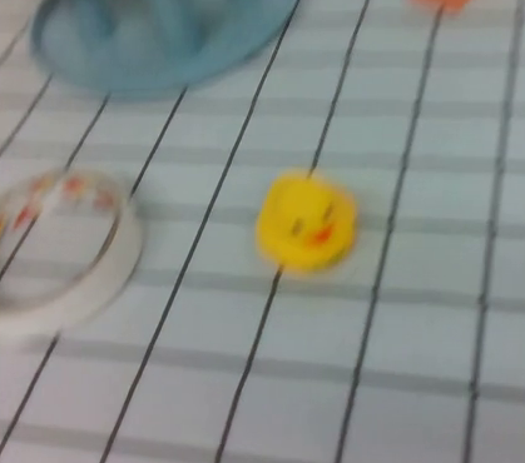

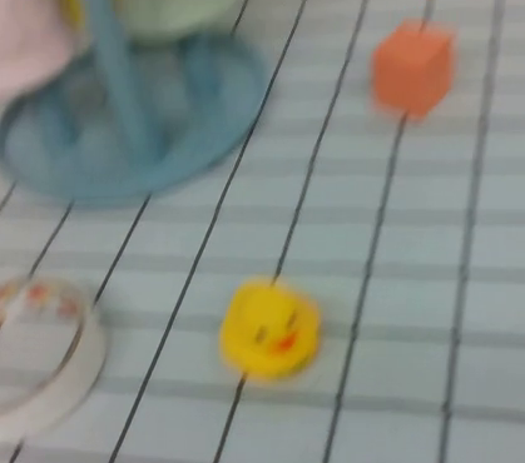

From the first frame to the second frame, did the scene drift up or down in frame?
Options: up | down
down
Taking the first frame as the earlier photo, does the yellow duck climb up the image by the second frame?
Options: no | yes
no
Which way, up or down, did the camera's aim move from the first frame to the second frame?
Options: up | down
up
